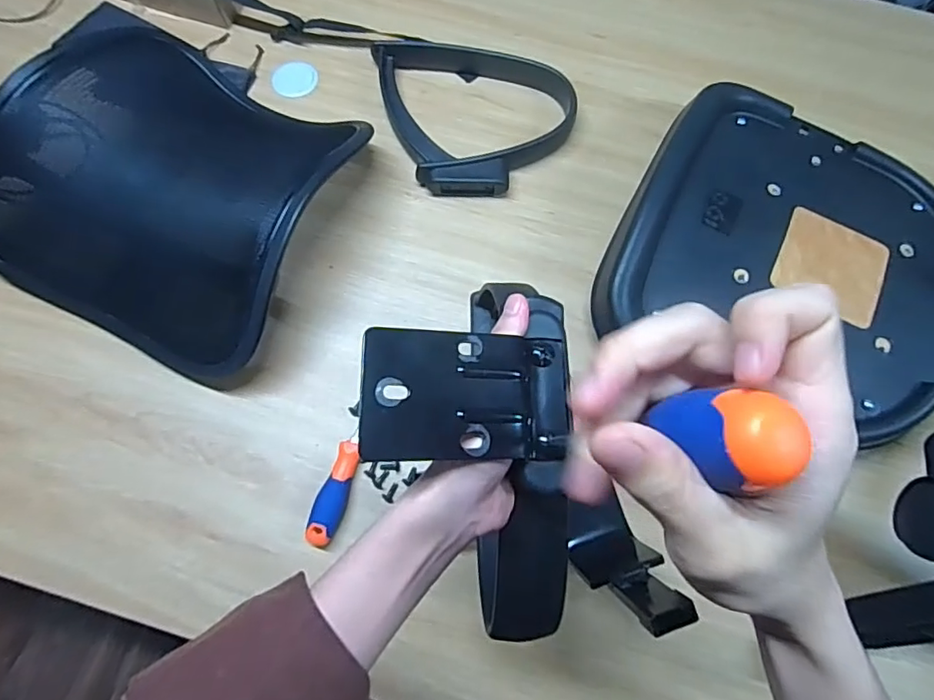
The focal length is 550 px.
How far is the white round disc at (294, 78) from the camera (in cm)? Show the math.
Endpoints: (269, 80), (318, 80)
Physical size: about 7.5 cm
Size in the image = 318 - 269 = 49 px
Depth = focal length * physical size / size in the image = 550 * 7.5 / 49 = 84.2 cm
